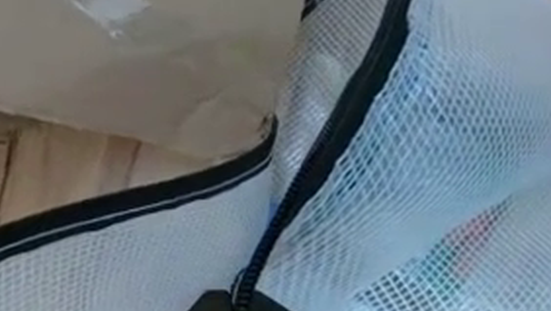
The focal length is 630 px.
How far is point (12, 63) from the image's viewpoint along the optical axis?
0.231 metres

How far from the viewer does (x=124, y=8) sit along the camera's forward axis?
241 mm

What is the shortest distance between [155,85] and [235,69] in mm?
31

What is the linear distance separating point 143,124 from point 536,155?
17.5cm

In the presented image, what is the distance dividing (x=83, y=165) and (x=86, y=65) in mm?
111

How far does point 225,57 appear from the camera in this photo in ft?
0.812

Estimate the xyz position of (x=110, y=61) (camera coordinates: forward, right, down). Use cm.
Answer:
(23.9, -6.4, -3.6)

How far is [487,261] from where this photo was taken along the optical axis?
1.000 ft

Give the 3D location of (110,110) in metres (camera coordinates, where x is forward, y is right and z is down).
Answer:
(0.239, -0.064, -0.017)

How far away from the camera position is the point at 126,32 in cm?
24.1

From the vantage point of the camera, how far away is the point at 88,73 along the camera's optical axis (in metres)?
0.237

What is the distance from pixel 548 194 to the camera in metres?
0.313

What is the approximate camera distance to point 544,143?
300 millimetres

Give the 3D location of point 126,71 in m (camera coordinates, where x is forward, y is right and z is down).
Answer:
(0.240, -0.058, -0.032)

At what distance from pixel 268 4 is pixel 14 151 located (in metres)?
0.174

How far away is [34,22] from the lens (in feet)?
0.765
